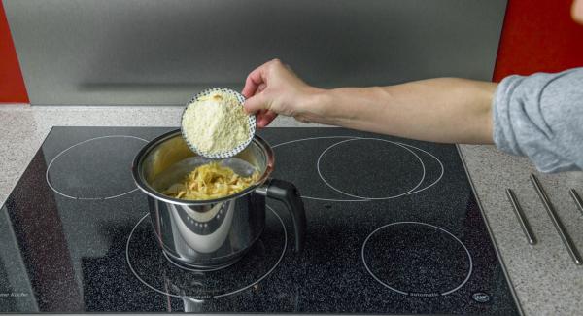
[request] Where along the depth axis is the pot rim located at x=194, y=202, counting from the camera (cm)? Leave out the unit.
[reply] 92
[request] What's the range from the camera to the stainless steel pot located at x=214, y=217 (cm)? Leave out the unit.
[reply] 95
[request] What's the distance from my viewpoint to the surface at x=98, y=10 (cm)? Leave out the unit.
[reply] 127
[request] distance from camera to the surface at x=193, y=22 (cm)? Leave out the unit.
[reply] 127
